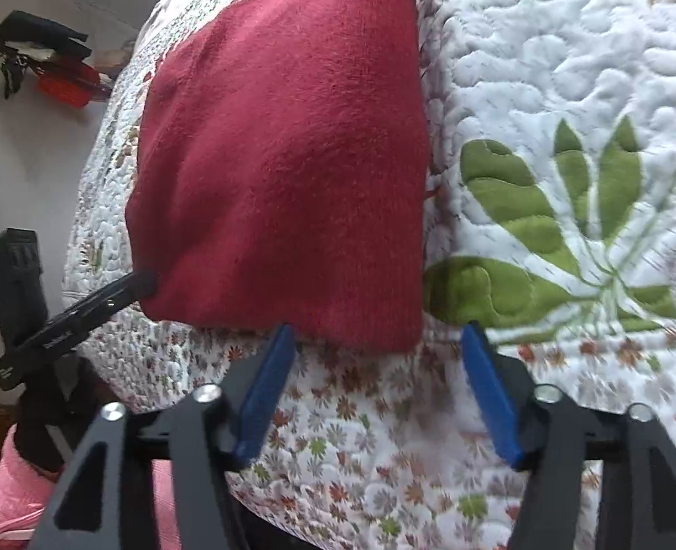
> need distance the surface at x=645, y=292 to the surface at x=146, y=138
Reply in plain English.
Measured in 3D, the distance from the surface at x=645, y=292 to the surface at x=146, y=138 is 33.2 centimeters.
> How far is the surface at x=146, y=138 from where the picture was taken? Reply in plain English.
The estimated depth of the surface at x=146, y=138 from the camera is 23.0 centimeters.
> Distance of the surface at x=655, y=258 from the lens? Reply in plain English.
In camera coordinates, the surface at x=655, y=258 has a depth of 8.9 centimeters.
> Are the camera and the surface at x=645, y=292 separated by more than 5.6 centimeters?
yes
